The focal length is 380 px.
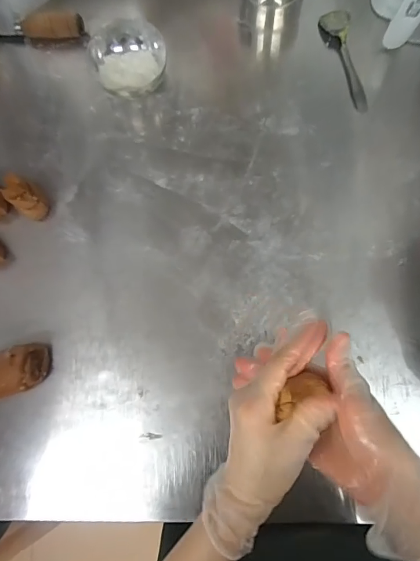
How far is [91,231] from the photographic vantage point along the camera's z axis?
556 mm

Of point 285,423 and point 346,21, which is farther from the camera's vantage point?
point 346,21

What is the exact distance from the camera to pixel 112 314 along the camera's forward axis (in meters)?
0.536

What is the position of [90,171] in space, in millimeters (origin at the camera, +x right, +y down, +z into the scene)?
(-178, -162, 566)

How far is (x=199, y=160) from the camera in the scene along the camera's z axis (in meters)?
0.559

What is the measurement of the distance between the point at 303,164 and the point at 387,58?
25.5 centimetres

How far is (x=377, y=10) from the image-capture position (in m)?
0.571

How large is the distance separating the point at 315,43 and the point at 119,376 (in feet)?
1.970

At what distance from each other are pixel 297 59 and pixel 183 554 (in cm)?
69.0

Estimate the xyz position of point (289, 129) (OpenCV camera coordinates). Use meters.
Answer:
(0.116, -0.220, 0.555)

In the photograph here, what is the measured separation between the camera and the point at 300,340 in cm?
30.1

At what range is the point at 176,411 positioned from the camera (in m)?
0.517

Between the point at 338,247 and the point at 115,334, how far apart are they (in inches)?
13.14

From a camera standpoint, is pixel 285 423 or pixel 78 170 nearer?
pixel 285 423

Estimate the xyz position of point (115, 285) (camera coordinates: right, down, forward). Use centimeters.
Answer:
(-13.6, 0.7, 54.5)

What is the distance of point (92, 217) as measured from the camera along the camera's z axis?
1.832 feet

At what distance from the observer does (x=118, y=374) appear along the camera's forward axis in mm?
525

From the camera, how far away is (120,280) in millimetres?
545

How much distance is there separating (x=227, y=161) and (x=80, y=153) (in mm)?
219

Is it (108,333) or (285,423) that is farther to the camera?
(108,333)
